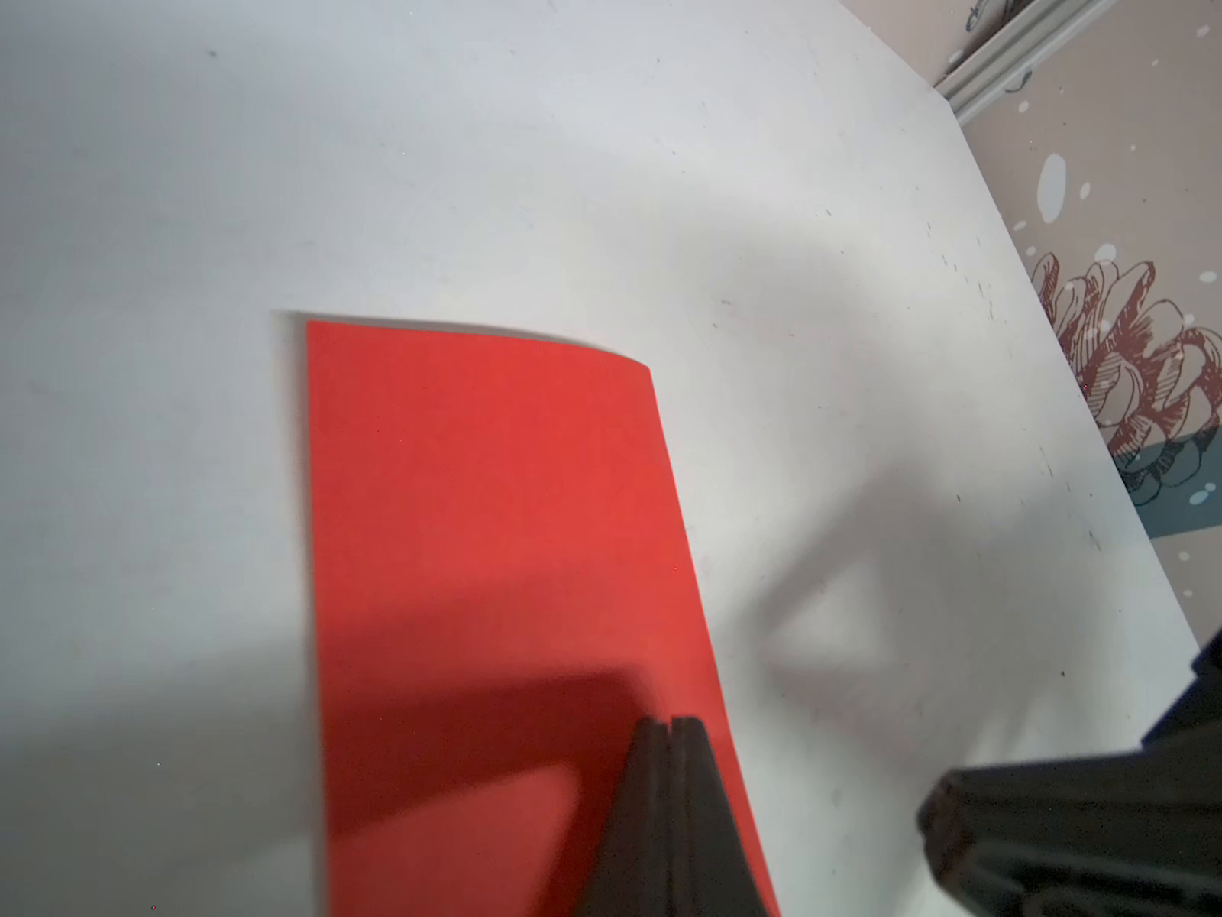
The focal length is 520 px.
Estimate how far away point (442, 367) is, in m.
0.099
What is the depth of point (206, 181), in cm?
8.5
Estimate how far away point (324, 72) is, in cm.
10.5
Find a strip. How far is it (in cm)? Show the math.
Position in the image: (489, 493)
Edges: (315, 625), (702, 609)
Size in the image = sqrt((702 - 315)**2 + (625 - 609)**2) = 387 px
Real size ~ 7.5 cm
Depth = focal length * real size / size in the image = 520 * 7.5 / 387 = 10.1 cm
